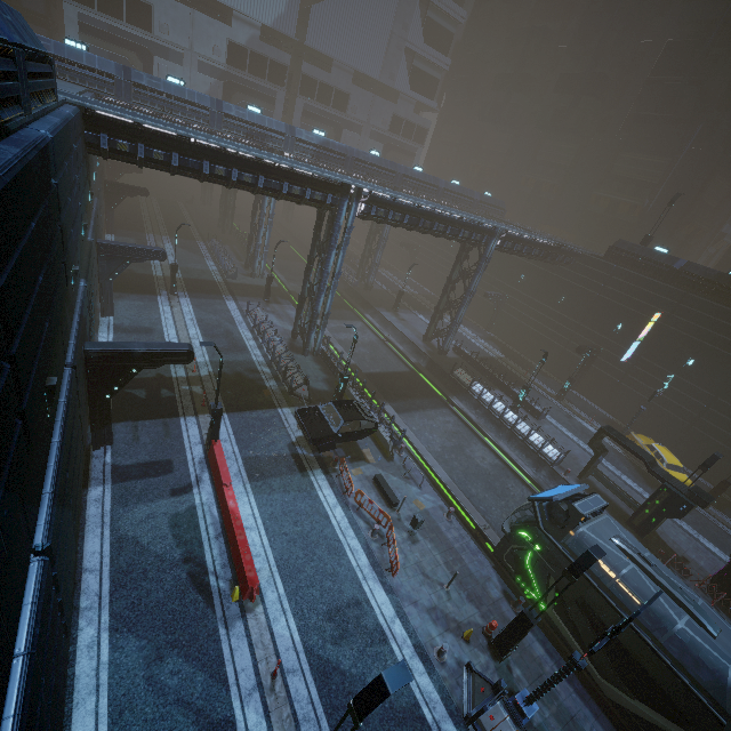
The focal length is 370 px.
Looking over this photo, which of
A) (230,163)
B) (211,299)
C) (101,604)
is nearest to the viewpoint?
(101,604)

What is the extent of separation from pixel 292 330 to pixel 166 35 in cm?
4206

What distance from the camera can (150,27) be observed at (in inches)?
1641

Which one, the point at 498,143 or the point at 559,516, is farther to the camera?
the point at 498,143

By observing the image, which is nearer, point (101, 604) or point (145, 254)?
point (101, 604)

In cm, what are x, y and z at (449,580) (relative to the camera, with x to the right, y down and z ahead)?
(344, 882, 1498)

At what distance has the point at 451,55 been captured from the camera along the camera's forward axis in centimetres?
6147

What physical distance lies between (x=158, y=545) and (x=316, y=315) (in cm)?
1645

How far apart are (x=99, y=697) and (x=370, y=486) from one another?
454 inches

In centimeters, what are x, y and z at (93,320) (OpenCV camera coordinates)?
(-1332, -221, 1788)

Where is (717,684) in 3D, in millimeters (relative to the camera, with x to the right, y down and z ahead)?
(10206, 9246, 10586)

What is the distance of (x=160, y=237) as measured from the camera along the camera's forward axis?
39812 millimetres

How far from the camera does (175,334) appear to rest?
2459cm

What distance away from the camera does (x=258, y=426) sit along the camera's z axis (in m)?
19.4

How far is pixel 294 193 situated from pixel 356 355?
14.8m

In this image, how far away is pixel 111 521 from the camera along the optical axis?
1309 centimetres

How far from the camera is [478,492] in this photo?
21.6 m

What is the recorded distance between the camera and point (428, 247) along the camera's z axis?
5403cm

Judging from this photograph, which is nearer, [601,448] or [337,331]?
[601,448]

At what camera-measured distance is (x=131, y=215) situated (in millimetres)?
43406

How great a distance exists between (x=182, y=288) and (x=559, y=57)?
202 ft

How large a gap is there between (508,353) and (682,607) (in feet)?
102

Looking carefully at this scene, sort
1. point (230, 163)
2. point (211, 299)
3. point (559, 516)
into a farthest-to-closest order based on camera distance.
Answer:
point (211, 299), point (230, 163), point (559, 516)
